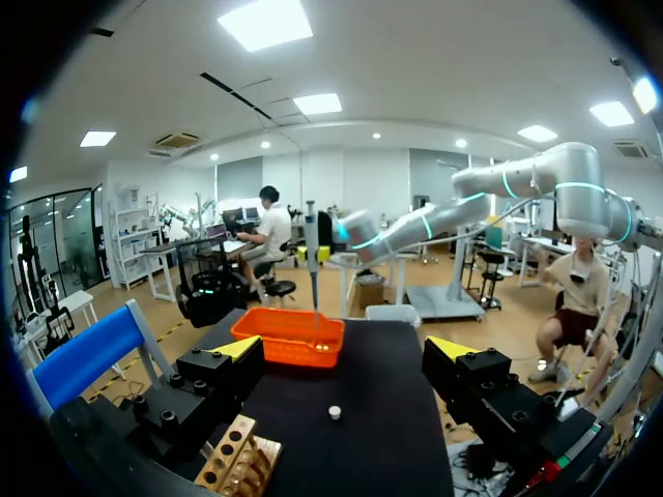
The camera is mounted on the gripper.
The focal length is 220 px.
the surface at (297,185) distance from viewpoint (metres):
5.30
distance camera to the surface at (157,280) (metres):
3.17
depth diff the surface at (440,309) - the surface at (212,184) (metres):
-3.52
